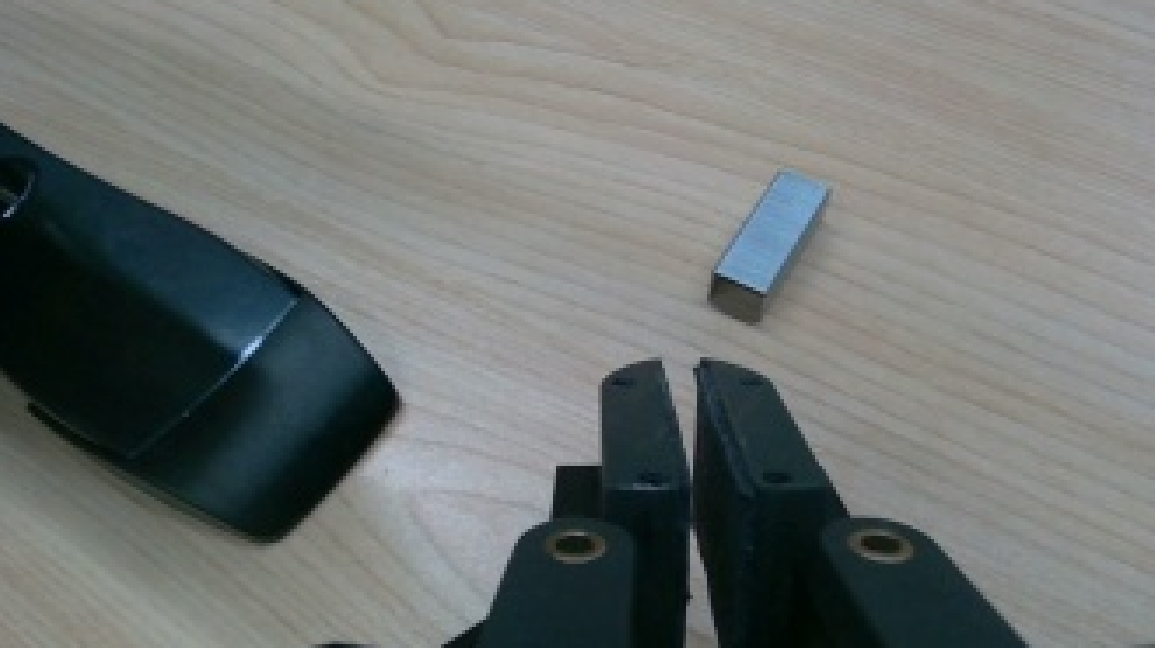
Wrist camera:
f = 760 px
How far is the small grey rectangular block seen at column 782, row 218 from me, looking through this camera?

Its depth is about 16.5 centimetres.

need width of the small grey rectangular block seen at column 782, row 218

The small grey rectangular block seen at column 782, row 218: about 1.3 centimetres.

